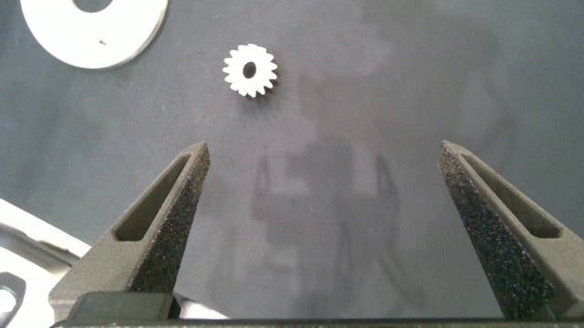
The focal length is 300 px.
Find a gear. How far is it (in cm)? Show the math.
Position in the image: (250, 67)
Edges: (231, 51), (268, 88)
Size in pixels = sqrt((268 - 231)^2 + (88 - 51)^2) = 52 px
Physical size: about 4.3 cm
Depth = focal length * physical size / size in pixels = 300 * 4.3 / 52 = 24.8 cm
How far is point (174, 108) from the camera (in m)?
0.28
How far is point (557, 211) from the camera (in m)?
0.26
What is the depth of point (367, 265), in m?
0.27
